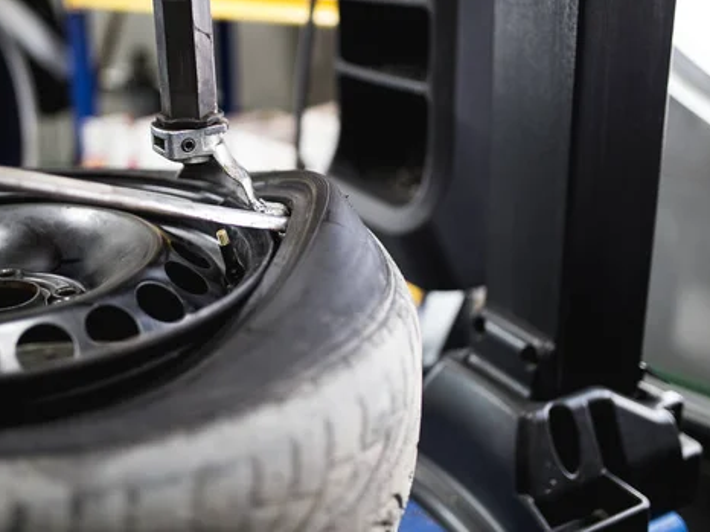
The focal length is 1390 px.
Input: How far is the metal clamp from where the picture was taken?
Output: 112.6 cm.
